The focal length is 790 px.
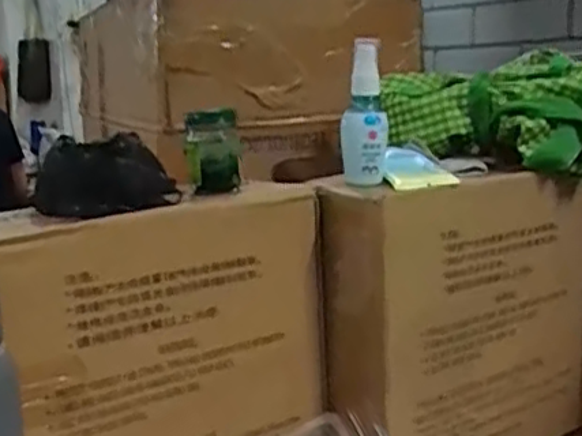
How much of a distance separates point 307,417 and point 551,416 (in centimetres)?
29.2

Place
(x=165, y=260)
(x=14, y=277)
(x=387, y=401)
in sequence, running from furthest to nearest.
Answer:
(x=387, y=401)
(x=165, y=260)
(x=14, y=277)

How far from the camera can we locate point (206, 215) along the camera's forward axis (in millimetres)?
606

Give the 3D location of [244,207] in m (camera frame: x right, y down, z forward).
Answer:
(-0.037, -0.008, 0.634)

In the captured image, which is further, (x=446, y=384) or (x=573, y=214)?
(x=573, y=214)

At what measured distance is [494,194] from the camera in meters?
0.706

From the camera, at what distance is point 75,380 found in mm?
562

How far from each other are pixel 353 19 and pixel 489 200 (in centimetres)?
31.5

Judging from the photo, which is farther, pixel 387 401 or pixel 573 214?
pixel 573 214

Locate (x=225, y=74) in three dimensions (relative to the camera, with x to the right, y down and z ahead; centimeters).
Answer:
(-7.3, -16.0, 87.8)

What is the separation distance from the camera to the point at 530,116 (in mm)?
725

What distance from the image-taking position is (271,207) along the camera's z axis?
647 mm

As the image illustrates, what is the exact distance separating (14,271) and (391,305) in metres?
0.290

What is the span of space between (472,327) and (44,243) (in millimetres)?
376

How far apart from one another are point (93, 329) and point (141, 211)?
3.57 inches

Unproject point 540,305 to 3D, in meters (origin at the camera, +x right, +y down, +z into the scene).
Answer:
(0.238, 0.084, 0.763)

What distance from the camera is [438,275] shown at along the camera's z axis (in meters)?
0.662

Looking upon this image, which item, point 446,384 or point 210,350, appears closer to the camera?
point 210,350

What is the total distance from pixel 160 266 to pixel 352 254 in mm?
161

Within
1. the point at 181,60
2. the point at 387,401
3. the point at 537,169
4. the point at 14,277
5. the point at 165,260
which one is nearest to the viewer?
the point at 14,277

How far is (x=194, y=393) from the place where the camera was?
2.015 ft

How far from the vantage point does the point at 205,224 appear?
1.980 feet

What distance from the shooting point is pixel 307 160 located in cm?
91.6
